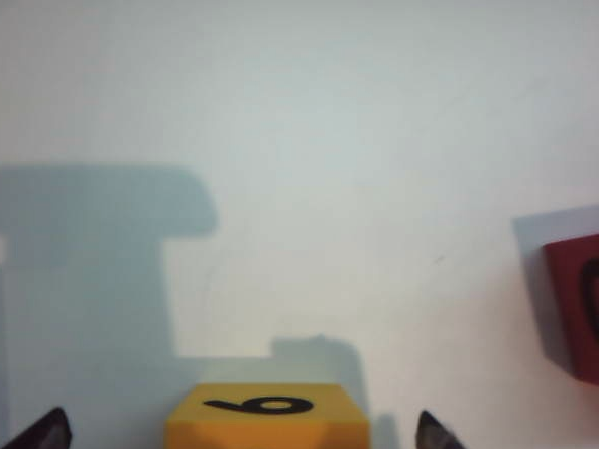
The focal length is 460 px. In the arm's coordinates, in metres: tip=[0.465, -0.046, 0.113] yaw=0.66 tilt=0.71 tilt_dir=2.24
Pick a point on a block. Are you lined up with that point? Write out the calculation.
Block: pixel (309, 428)
Where the gripper would land if lowered vertically: (247, 411)
Error right in the picture ≈ 0.015 m
Error up in the picture ≈ -0.004 m
Picture right, in the arm's axes = (cos(yaw), sin(yaw)) = (cos(0.66), sin(0.66)) = (0.790, 0.613)
Picture up, in the arm's axes = (-sin(yaw), cos(yaw)) = (-0.613, 0.790)
Move = error right × picture right + error up × picture up = 0.015 × (0.790, 0.613) + (-0.004) × (-0.613, 0.790) = (0.014, 0.006) m
New position = tip + move = (0.465, -0.046) + (0.014, 0.006) = (0.479, -0.040) m
Distance to move = √(0.014² + 0.006²) = 0.015 m
Lined up (within 0.02 m)? 0.015 < 0.02, so yes
